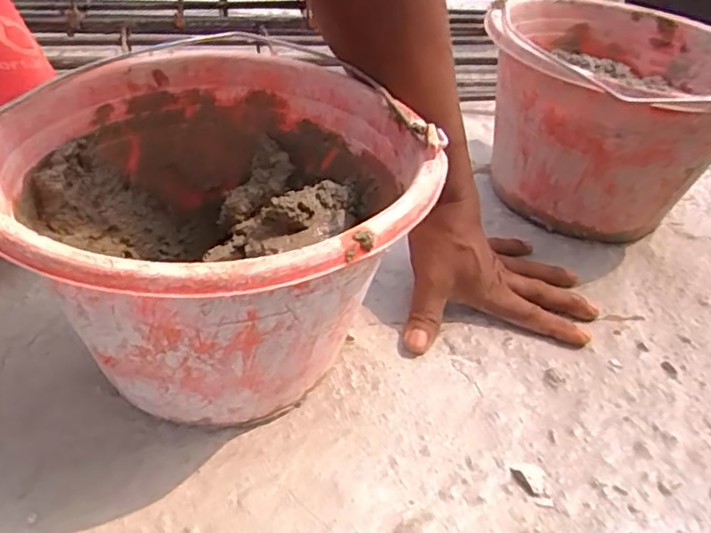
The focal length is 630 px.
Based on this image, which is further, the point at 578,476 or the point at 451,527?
the point at 578,476

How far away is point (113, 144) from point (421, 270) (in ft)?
0.780

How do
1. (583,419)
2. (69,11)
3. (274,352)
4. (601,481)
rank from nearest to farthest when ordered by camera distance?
(274,352), (601,481), (583,419), (69,11)

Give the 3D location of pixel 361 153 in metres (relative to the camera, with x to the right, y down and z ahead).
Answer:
(0.004, -0.078, 0.427)

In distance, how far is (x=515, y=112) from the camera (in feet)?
1.824

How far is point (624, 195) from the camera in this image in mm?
546

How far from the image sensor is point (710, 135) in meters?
0.490

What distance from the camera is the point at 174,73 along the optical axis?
1.425ft

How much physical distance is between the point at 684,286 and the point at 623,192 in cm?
9.9

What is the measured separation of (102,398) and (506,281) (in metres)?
0.304

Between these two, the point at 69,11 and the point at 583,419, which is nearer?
the point at 583,419

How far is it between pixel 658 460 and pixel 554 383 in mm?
78

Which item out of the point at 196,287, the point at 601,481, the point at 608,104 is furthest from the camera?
the point at 608,104

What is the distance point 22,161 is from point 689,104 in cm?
45.3

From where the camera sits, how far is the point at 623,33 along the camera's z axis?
2.250 ft

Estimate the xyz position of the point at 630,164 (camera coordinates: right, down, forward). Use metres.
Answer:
(0.220, -0.082, 0.509)

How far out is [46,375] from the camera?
41.8 cm

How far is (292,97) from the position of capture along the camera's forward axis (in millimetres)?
443

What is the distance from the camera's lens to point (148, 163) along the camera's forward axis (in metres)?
0.448

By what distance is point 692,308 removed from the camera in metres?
0.533

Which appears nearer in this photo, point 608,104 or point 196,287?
point 196,287

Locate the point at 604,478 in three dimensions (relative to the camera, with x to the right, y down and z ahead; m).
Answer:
(0.148, 0.126, 0.382)

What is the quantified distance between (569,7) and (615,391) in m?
0.451
